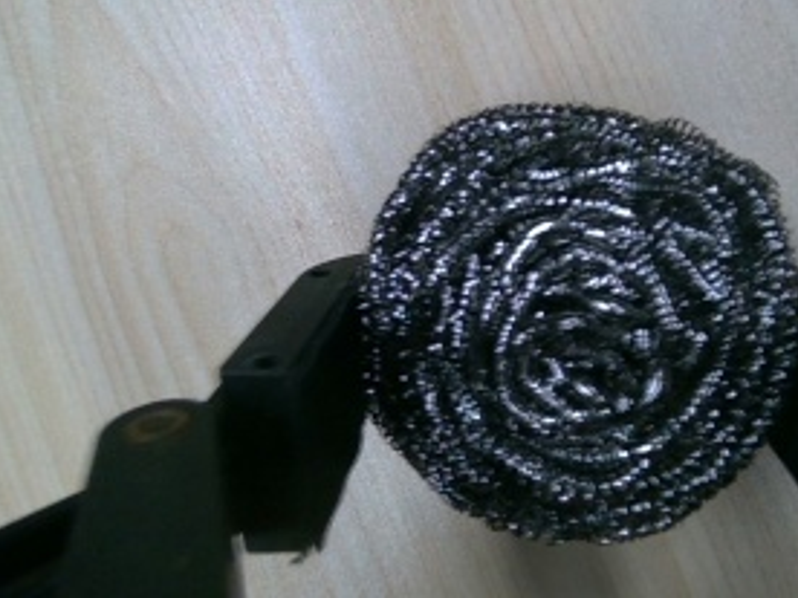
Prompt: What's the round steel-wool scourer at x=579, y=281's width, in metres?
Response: About 0.046 metres across.

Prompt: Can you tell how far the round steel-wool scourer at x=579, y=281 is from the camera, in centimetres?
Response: Estimated at 6.3 centimetres.

